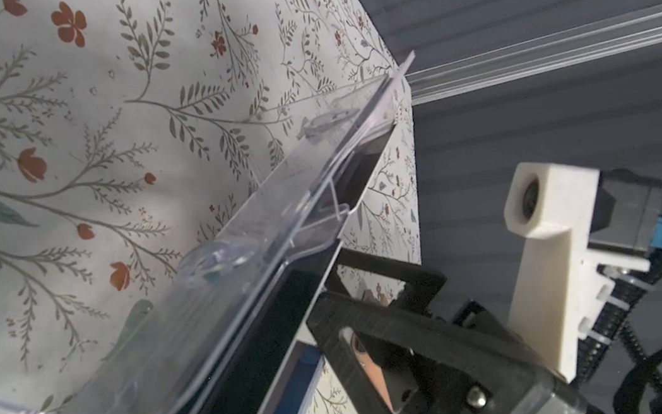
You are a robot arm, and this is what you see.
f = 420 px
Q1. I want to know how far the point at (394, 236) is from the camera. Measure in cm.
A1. about 57.5 centimetres

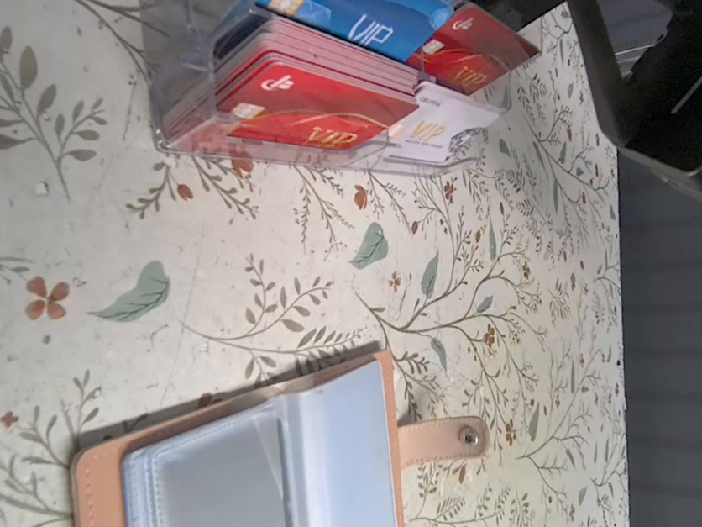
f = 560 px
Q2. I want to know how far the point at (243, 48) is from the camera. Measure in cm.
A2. about 17.5 centimetres

